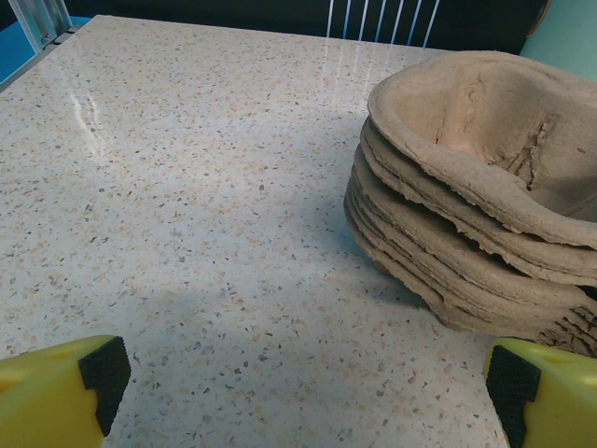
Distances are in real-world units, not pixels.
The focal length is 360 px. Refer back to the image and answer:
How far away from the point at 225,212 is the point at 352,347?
0.351 feet

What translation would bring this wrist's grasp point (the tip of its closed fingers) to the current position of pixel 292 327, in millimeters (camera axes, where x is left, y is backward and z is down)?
(4, -80, 15)

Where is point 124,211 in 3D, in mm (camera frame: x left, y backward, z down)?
(103, -214, -7)

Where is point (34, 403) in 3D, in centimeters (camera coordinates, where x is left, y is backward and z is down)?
(4.7, -6.4, 3.2)

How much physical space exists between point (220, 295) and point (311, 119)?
0.168m

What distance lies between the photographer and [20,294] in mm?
175

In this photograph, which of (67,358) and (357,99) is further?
(357,99)

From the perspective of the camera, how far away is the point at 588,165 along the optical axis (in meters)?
0.154

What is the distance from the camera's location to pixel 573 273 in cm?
10.1

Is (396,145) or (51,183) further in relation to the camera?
(51,183)

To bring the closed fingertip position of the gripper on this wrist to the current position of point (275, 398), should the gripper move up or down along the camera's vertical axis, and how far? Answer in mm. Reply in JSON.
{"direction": "down", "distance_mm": 39}

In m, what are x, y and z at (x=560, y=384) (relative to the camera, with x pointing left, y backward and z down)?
(-0.049, -0.067, 0.030)

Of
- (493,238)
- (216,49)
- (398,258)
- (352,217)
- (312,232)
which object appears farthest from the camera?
(216,49)

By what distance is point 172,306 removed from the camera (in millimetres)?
176

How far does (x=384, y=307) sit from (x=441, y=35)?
1.165 ft

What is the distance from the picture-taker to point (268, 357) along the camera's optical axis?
0.534 feet

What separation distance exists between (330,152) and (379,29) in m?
0.228

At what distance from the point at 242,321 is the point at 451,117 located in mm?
136

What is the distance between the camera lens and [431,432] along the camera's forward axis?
0.481 ft

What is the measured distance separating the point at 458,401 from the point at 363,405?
4.2 cm

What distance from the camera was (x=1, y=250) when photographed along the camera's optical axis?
19.1cm

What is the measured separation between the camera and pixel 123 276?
0.185 m

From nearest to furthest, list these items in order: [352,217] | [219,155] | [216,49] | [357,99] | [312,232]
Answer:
1. [352,217]
2. [312,232]
3. [219,155]
4. [357,99]
5. [216,49]

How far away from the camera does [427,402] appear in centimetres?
15.4

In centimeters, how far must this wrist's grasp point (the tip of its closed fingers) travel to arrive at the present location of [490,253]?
6.4

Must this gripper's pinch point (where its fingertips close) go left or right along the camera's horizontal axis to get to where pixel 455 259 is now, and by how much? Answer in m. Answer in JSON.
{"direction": "right", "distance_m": 0.050}

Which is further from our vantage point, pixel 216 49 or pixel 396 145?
pixel 216 49
